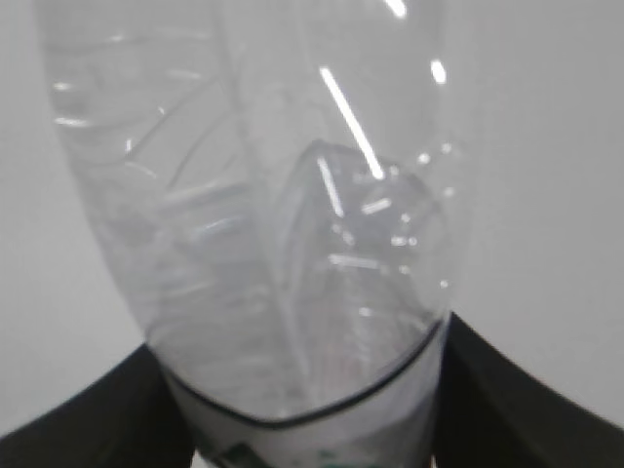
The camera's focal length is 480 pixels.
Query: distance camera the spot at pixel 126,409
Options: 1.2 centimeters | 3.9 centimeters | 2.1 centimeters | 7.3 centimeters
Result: 7.3 centimeters
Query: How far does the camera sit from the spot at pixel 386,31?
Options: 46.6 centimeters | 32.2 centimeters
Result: 32.2 centimeters
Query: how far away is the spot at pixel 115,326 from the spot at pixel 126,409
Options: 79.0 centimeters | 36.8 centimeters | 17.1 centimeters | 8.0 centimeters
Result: 36.8 centimeters
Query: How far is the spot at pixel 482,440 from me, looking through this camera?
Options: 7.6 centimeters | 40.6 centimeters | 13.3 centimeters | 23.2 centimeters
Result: 7.6 centimeters
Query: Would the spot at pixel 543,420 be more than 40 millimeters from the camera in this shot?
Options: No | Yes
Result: Yes
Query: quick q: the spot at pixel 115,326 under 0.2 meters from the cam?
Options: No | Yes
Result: No
